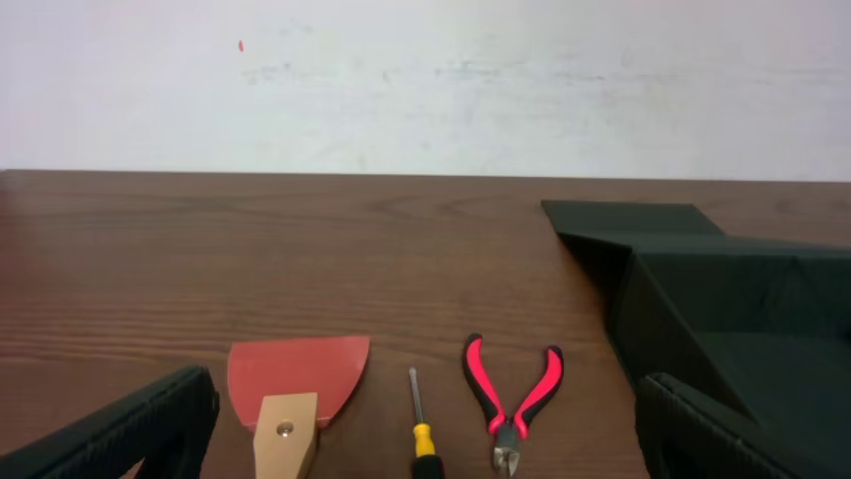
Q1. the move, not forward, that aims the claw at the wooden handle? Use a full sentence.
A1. Along its own axes, the gripper should go toward the wooden handle by 3.4 inches to the left and 5.6 inches down.

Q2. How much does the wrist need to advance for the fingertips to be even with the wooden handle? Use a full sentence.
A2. The forward distance from the fingertips along the gripper's axis to the wooden handle is 4.2 inches.

